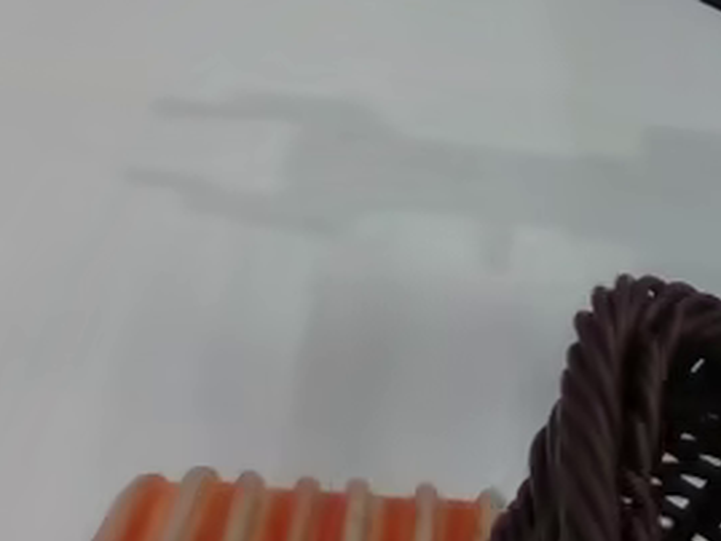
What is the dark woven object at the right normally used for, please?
Holding or carrying things
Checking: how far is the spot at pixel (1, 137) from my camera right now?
It's 0.769 m away.
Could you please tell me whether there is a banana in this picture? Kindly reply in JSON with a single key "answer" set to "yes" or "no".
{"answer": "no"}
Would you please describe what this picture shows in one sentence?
A pale, smooth surface with a soft grey shadow across it, a ridged orange and whitish object at the bottom edge, and part of a dark brown woven basket at the lower right.
